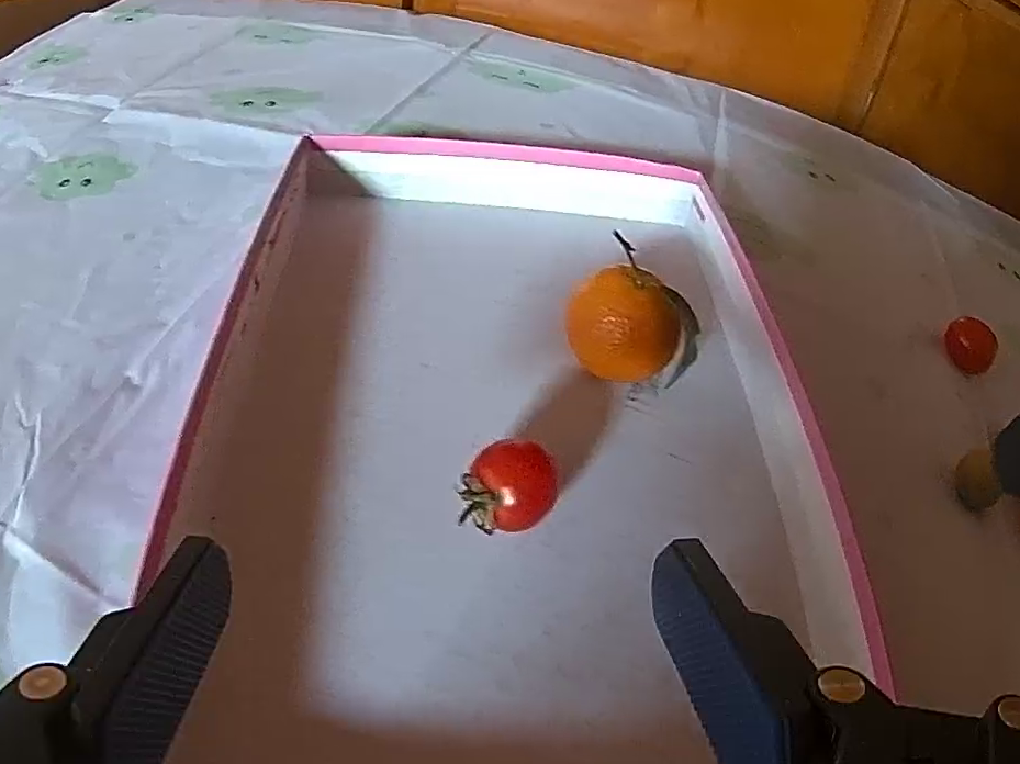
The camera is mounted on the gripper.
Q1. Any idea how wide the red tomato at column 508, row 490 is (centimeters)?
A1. 2.6 centimeters

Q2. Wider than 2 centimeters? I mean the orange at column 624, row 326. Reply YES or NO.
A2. YES

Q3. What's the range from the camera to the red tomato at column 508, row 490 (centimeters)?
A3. 17.8 centimeters

